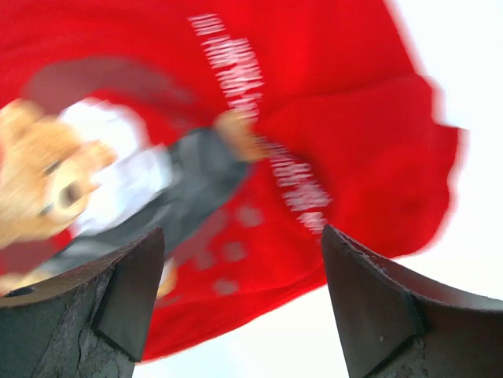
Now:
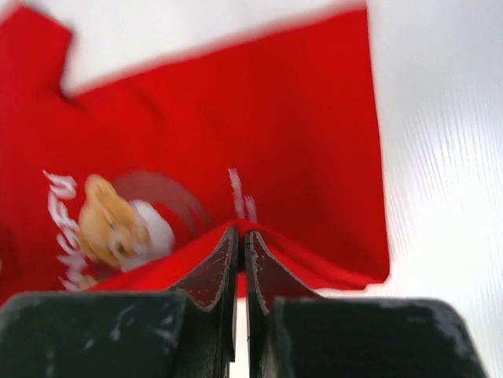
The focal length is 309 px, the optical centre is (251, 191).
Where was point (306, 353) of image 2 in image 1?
on the gripper
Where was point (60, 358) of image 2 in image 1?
on the gripper
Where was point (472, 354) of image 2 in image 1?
on the gripper
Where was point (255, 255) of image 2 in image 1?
on the gripper
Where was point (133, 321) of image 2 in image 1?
on the gripper
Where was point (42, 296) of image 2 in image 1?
on the gripper
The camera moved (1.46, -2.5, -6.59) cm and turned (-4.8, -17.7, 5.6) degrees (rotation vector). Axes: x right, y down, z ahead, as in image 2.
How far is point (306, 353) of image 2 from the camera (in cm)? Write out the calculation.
Match in image 1: it moves with the camera, so can't triangulate
Estimated depth ≈ 3.0 cm
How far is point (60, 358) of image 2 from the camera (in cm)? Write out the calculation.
Match in image 1: it moves with the camera, so can't triangulate
Estimated depth ≈ 3.0 cm
